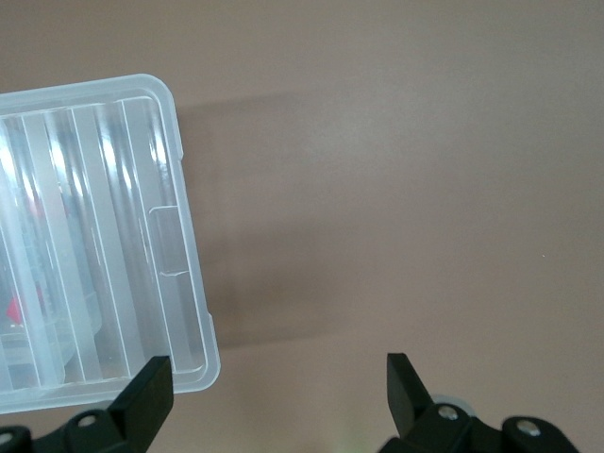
Q: In this image, is the lid less than 0.7m from the tips of the fingers? (Y/N)
A: Y
